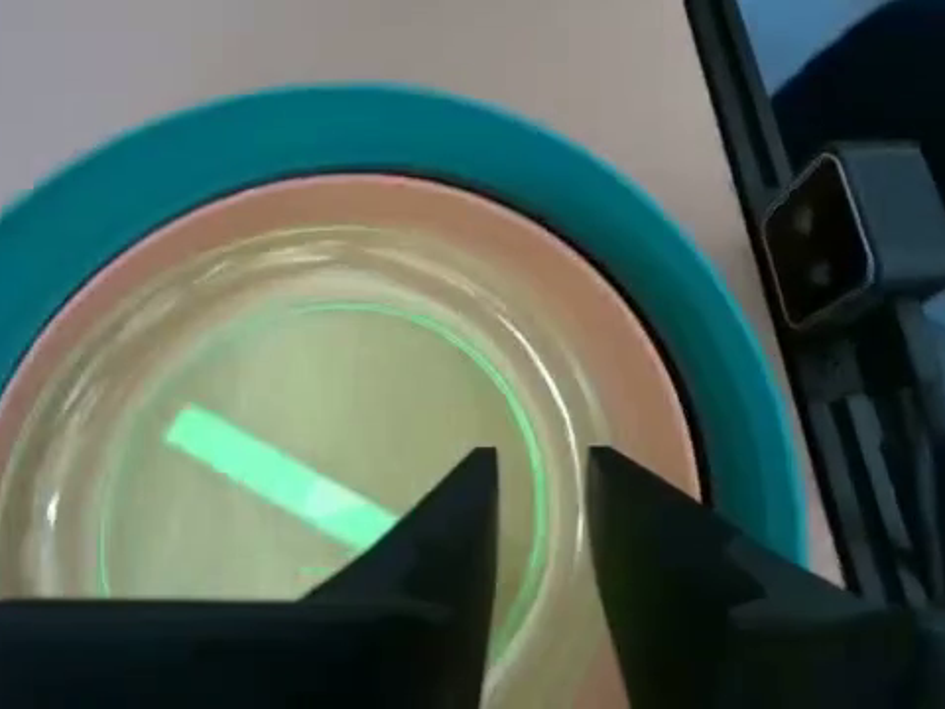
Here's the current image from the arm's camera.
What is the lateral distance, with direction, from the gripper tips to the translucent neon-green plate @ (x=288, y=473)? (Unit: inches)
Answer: 2.7 inches left.
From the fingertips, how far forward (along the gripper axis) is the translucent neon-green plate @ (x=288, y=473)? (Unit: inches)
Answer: Around 2.7 inches forward.
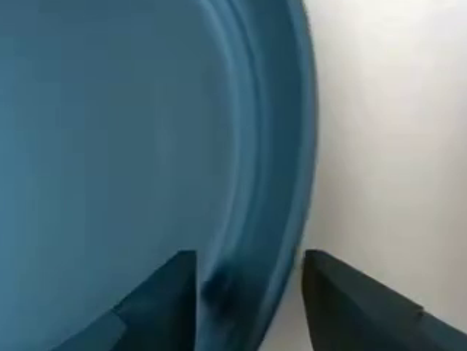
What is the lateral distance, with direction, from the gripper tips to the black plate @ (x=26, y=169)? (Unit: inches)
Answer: 2.6 inches left.
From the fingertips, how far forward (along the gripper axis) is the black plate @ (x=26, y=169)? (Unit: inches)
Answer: Around 1.6 inches forward.
